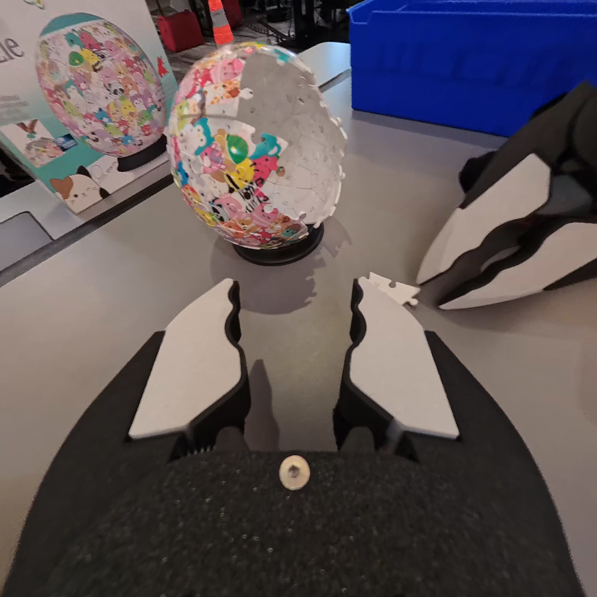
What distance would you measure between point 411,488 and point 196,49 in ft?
14.938

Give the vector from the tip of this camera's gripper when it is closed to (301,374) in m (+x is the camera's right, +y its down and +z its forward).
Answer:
(0.003, 0.061, 0.028)

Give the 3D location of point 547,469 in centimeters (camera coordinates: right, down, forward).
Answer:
(13.1, 9.0, 13.2)

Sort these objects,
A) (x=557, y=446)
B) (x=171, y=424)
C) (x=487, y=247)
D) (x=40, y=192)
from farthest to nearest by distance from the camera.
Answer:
(x=40, y=192)
(x=487, y=247)
(x=557, y=446)
(x=171, y=424)

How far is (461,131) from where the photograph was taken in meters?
0.322

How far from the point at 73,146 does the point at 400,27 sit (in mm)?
382

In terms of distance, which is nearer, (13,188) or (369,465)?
(369,465)

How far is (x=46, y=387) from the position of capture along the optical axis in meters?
0.182

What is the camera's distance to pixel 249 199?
0.149 m

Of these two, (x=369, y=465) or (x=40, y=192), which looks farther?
(x=40, y=192)

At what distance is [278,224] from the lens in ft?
0.541

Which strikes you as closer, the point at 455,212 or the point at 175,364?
the point at 175,364

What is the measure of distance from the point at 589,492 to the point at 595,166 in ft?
0.540

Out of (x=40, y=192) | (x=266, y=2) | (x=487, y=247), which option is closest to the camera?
(x=487, y=247)

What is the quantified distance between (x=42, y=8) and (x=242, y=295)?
29.5 centimetres

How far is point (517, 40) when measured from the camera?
245 millimetres

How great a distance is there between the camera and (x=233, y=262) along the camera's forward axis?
233 millimetres

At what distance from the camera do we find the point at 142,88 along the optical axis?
11.35 inches

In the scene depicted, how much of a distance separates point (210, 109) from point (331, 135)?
78mm

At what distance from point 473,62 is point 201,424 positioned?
1.368 ft

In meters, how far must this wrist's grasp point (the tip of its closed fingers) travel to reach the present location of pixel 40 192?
0.410

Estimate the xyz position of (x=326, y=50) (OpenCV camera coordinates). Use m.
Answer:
(0.061, -0.543, 0.549)

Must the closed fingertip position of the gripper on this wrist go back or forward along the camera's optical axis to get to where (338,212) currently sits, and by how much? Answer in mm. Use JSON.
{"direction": "forward", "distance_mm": 115}

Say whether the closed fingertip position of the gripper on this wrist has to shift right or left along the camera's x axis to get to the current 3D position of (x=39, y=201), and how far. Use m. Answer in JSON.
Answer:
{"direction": "left", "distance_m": 0.331}

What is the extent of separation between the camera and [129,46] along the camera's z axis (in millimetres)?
263

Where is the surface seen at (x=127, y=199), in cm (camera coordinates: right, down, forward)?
(-20.9, -12.1, 30.6)

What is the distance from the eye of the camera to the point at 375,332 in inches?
3.50
